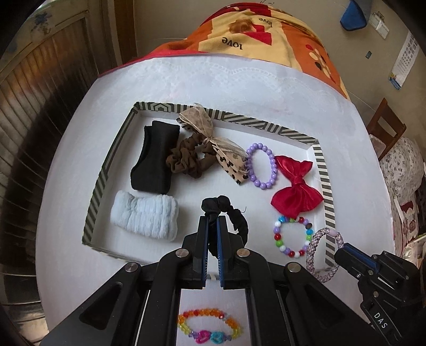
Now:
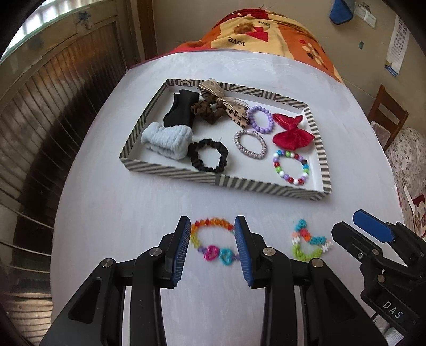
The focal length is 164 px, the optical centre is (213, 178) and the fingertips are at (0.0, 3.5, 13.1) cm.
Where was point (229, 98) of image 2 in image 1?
[221, 140]
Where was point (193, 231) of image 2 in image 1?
[181, 321]
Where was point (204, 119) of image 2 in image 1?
[186, 174]
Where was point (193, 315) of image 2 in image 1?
out of view
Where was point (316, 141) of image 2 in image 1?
[324, 190]
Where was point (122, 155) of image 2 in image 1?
[85, 239]
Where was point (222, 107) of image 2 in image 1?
[211, 154]
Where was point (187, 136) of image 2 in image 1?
[173, 214]
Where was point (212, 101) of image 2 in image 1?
[197, 142]
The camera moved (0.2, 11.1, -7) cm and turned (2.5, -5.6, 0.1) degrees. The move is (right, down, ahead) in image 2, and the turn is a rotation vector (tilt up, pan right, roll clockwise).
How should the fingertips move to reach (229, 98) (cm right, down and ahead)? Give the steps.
Match in image 1: (221, 140)
Lens distortion: too large to triangulate
Estimated depth: about 28.9 cm
Right of the camera: about 3.2 cm
Down from the camera: about -15.4 cm
Offset = (right, down, depth) - fingertips = (3.2, -15.4, 28.9) - (0.0, 3.5, 13.1) = (3.2, -18.9, 15.8) cm
Between the fingers? no
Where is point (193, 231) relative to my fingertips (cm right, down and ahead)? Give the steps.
Match in image 1: (181, 321)
Lens distortion: too large to triangulate
Estimated depth: about 20.7 cm
Right of the camera: about -2.6 cm
Down from the camera: about 7.0 cm
Offset = (right, down, depth) - fingertips = (-2.6, 7.0, 20.7) - (0.0, 3.5, 13.1) = (-2.6, 3.5, 7.6) cm
Between the fingers? no
